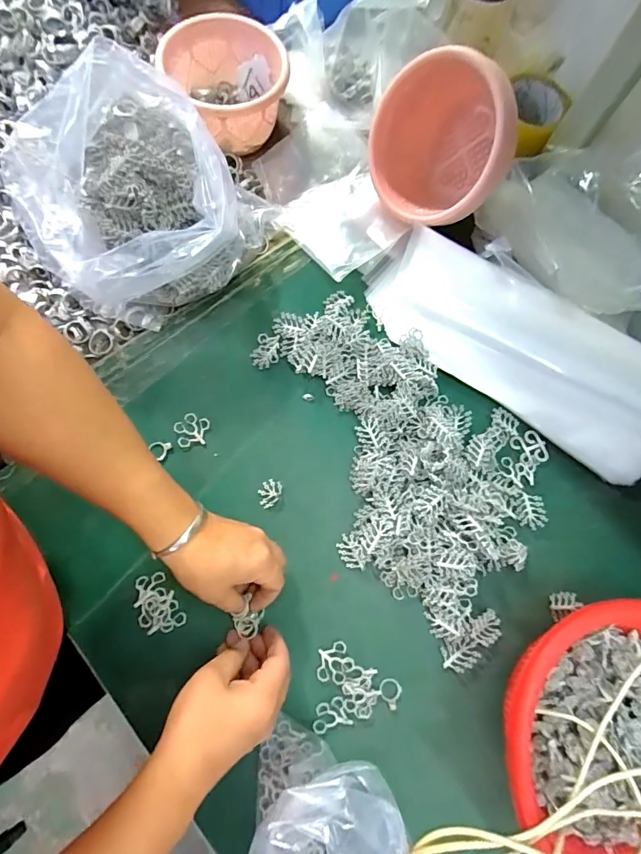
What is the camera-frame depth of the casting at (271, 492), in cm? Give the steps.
Opposite edges: (270, 478), (270, 509)
True size across the view ≈ 3.1 cm
Size in pixels = 509 - 478 = 31 px
Focal length ≈ 430 px
Distance = focal length × true size / size in pixels = 430 × 3.1 / 31 = 43.0 cm
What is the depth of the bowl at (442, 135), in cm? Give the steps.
Opposite edges: (442, 46), (442, 226)
True size across the view ≈ 19.7 cm
Size in pixels = 226 - 46 = 180 px
Distance = focal length × true size / size in pixels = 430 × 19.7 / 180 = 47.1 cm
